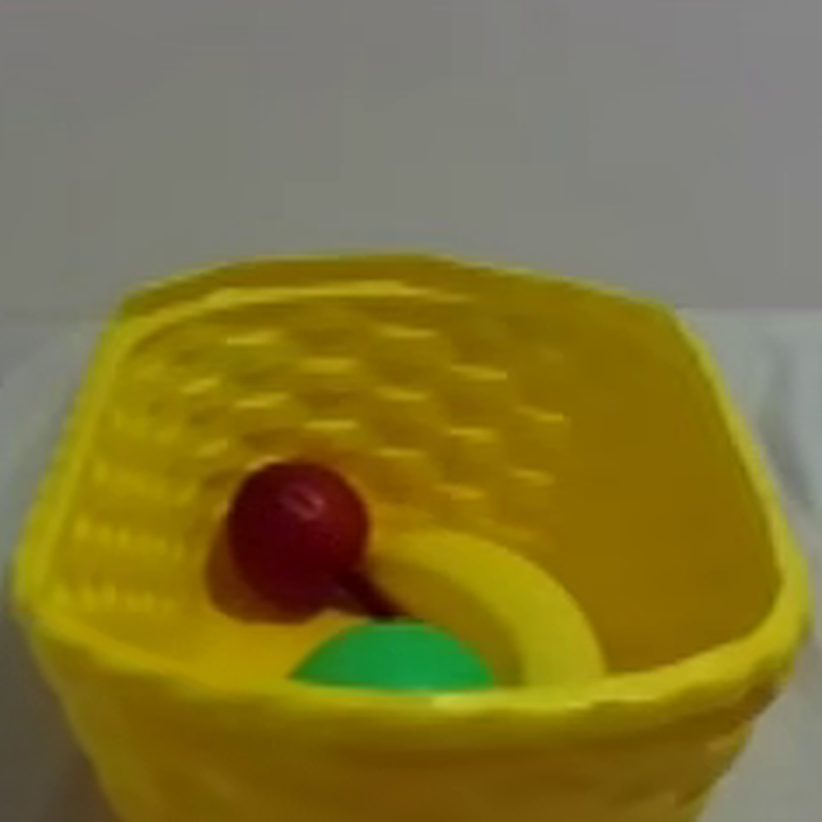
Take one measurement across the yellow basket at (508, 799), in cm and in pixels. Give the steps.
True span: about 18.1 cm
Edges: (23, 536), (787, 679)
Apparent span = sqrt((787 - 23)^2 + (679 - 536)^2) = 777 px
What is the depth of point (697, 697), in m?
0.265
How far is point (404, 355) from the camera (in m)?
0.462
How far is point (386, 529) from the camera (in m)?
0.476
